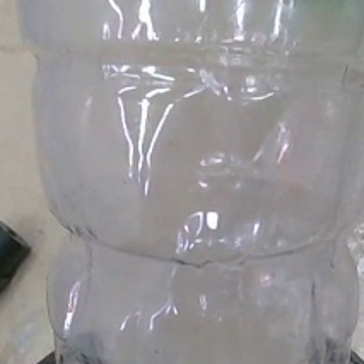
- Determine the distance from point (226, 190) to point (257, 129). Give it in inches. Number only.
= 0.3
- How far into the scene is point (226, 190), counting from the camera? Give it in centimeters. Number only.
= 8.4
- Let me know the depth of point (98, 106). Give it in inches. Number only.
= 3.3
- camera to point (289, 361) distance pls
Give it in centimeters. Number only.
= 9.1
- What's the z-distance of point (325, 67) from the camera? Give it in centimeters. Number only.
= 8.6
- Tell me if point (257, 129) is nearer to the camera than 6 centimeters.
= no
